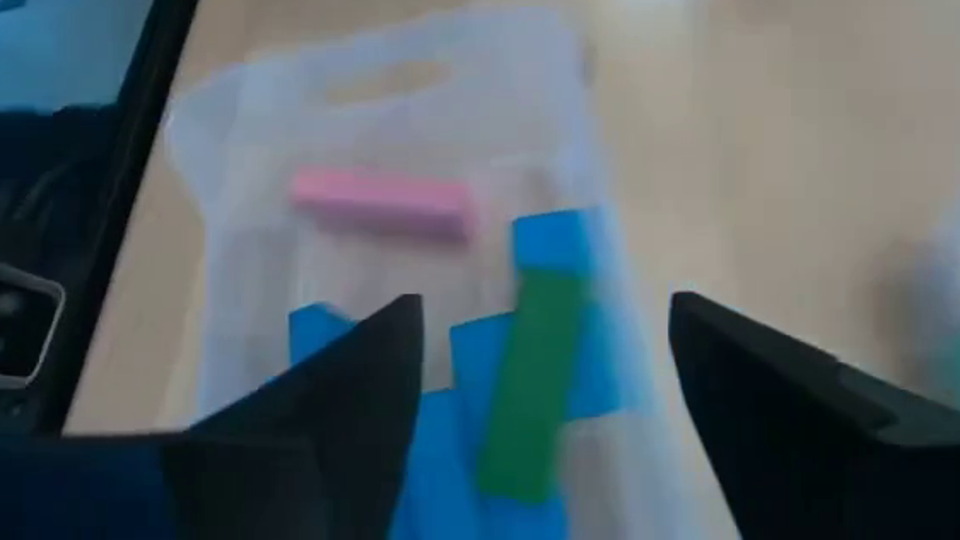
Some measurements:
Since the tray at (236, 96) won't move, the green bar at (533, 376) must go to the left in the image to meet it.
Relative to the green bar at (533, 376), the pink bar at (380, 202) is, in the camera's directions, 57 millimeters to the left, 58 millimeters up and 40 millimeters forward.
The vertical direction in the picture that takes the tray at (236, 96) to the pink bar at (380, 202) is down.
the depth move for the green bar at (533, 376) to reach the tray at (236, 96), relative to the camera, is farther
